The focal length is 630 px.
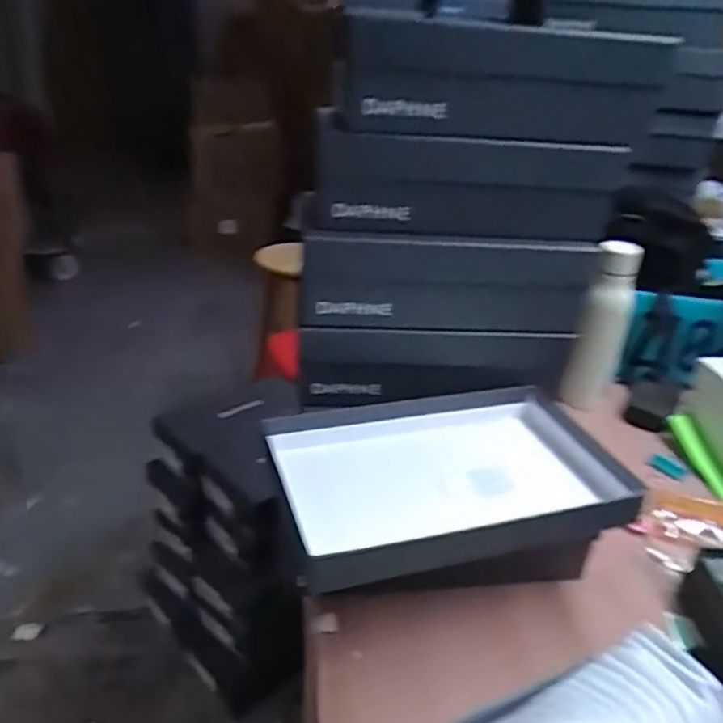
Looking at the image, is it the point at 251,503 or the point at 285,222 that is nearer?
the point at 251,503

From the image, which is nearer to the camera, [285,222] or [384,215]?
[384,215]

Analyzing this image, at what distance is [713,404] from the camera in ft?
2.786

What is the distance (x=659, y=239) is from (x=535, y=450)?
0.459 m

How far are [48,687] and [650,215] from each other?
4.375 ft

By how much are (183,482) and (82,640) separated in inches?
17.04

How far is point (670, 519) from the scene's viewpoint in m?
0.687

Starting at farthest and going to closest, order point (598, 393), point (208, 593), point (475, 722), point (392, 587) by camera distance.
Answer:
point (208, 593) → point (598, 393) → point (392, 587) → point (475, 722)

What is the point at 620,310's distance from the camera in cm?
85.6

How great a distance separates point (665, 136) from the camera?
1.062m

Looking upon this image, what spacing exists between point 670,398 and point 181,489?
0.830 metres

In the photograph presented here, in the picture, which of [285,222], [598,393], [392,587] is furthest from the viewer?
[285,222]

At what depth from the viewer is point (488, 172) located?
63.3 centimetres

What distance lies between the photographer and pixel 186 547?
47.02 inches

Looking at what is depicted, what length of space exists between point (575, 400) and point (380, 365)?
38.6cm

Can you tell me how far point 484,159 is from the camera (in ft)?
2.023

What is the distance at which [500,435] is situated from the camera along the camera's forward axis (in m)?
0.676

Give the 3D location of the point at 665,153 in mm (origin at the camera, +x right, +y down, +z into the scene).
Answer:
(526, -361, 1085)

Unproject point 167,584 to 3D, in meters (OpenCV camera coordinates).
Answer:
(-0.393, 0.452, 1.272)

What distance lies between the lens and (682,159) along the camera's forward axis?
1121 mm

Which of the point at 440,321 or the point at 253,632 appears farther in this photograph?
the point at 253,632

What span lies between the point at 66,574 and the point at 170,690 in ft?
1.225

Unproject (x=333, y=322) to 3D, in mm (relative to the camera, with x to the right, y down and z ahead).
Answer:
(-29, -40, 645)
